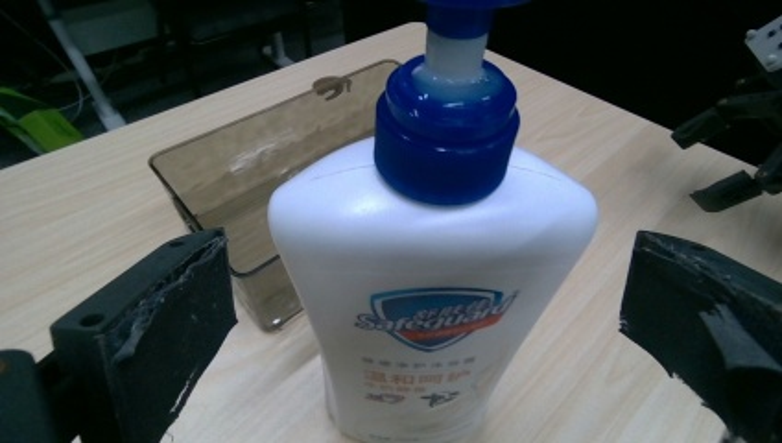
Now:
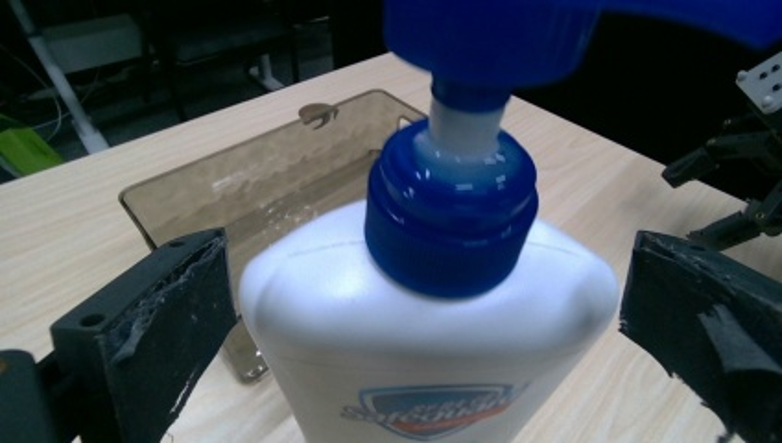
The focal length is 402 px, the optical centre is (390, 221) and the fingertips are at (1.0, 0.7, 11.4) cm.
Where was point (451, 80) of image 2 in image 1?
[442, 10]
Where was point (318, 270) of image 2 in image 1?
[335, 189]
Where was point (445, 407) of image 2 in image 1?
[444, 312]
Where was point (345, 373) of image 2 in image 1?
[359, 279]
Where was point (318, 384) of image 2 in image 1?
[336, 292]
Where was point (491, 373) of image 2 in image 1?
[483, 277]
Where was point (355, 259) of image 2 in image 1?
[366, 179]
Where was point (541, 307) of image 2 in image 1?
[527, 219]
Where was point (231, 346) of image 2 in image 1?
[256, 298]
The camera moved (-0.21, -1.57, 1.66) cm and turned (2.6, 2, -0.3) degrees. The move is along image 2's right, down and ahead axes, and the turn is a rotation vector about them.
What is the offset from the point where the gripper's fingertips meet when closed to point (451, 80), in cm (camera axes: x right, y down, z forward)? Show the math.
Match in image 1: (442, 10)
Lens distortion: small
Without the rotation = (442, 10) rotated by (-2.6, -2, 0.3) degrees = (428, 34)
Shift in y = 34 - 80 = -46 px
Pixels from centre = 34 - 221 = -187 px
Depth = (focal length · move down - pixels from centre · move ahead) / shift = (402 · (-1.57) - (-187) · 1.66) / (-46) = (-631.14 - (-310.42)) / (-46) = -320.72 / (-46) = 7.0 cm
Right of the camera = (x - centre x) · depth / focal length = (451 - 390) · 7.0 / 402 = 1.1 cm
Down from the camera = (y - centre y) · depth / focal length = (80 - 221) · 7.0 / 402 = -2.5 cm
Offset = (right, down, depth) - fingertips = (1.1, -2.5, 7.0) - (1.0, 0.7, 11.4) = (0.1, -3.2, -4.4) cm
Between the fingers? no
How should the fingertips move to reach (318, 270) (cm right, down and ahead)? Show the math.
Match in image 1: (335, 189)
Lens distortion: small
Without the rotation = (335, 189) rotated by (-2.6, -2, 0.3) degrees = (321, 207)
Shift in y = 207 - 270 = -63 px
Pixels from centre = 207 - 221 = -14 px
Depth = (focal length · move down - pixels from centre · move ahead) / shift = (402 · (-1.57) - (-14) · 1.66) / (-63) = (-631.14 - (-23.24)) / (-63) = -607.9 / (-63) = 9.6 cm
Right of the camera = (x - centre x) · depth / focal length = (318 - 390) · 9.6 / 402 = -1.7 cm
Down from the camera = (y - centre y) · depth / focal length = (270 - 221) · 9.6 / 402 = 1.2 cm
Offset = (right, down, depth) - fingertips = (-1.7, 1.2, 9.6) - (1.0, 0.7, 11.4) = (-2.7, 0.5, -1.8) cm
Between the fingers? maybe
